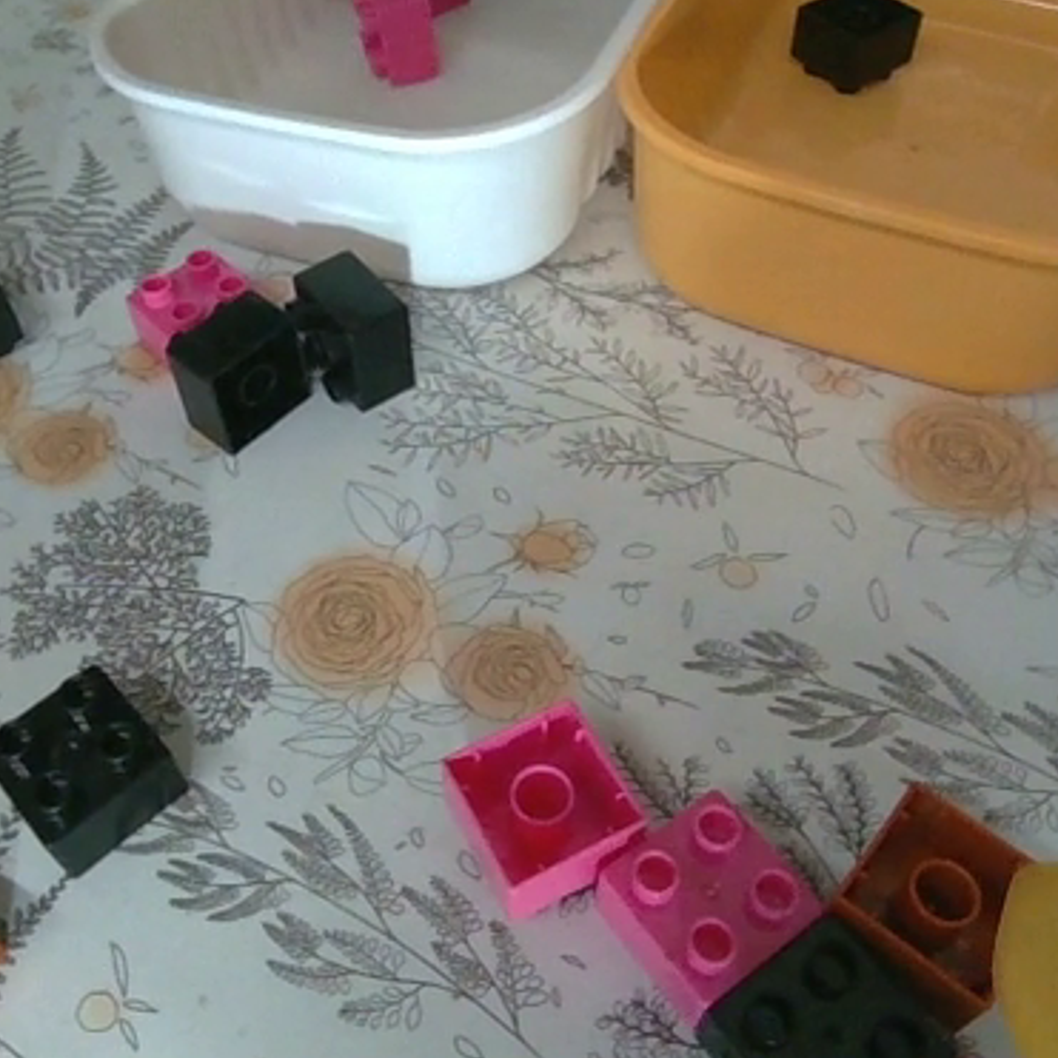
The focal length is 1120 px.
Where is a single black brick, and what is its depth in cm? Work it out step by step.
Location: (859, 32)
Edges: (800, 11), (905, 64)
Span in the image = √((905 − 800)² + (64 − 11)²) = 118 px
Physical span ≈ 4.3 cm
Depth = focal length × physical span / span in the image = 1120 × 4.3 / 118 = 40.8 cm
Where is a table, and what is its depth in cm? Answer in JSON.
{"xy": [389, 594], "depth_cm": 28.5}
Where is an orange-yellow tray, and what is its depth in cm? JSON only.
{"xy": [902, 252], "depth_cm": 28.0}
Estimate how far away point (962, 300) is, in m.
0.29
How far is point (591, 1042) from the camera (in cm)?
21.8
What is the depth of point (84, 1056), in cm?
22.0
